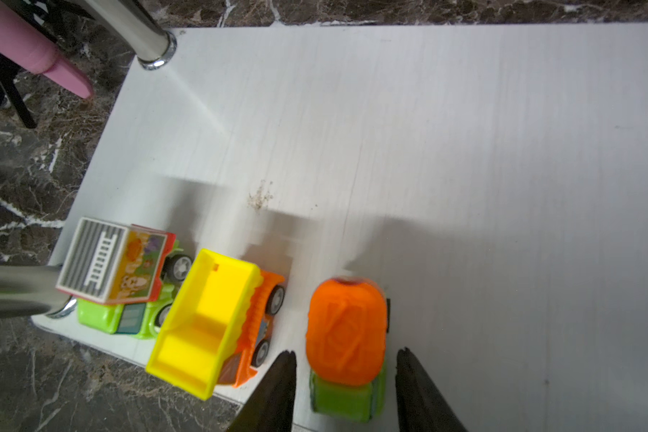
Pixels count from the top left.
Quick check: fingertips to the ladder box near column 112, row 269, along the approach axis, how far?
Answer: Around 1.4 cm forward.
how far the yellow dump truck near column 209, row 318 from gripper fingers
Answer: I estimate 5.3 cm.
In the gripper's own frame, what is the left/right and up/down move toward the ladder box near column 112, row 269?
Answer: The in-plane displacement from the gripper axis to the ladder box near column 112, row 269 amounts to 9.1 cm to the left and 3.0 cm up.
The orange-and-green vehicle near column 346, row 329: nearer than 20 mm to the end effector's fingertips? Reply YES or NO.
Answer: NO.
